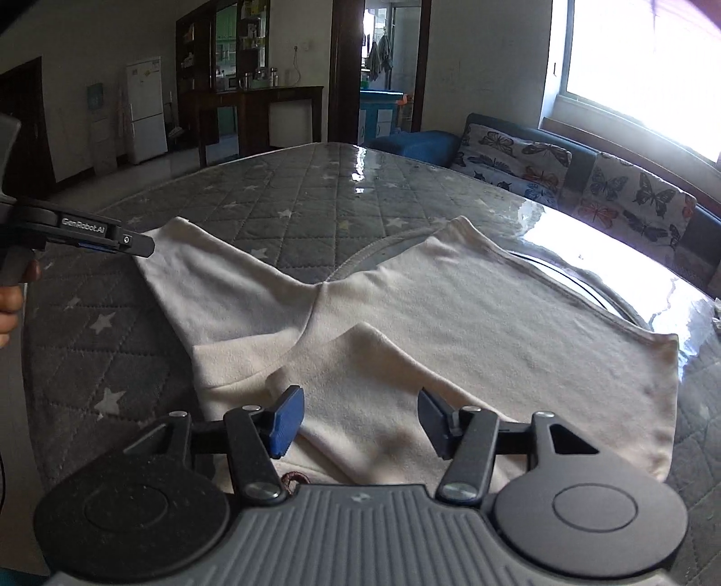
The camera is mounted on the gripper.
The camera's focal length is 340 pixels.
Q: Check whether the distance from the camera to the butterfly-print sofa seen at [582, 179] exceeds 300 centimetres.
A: No.
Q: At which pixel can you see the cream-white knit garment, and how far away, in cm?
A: [451, 316], 25 centimetres
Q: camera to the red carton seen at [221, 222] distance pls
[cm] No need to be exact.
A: This image doesn't seem to have a red carton in it.
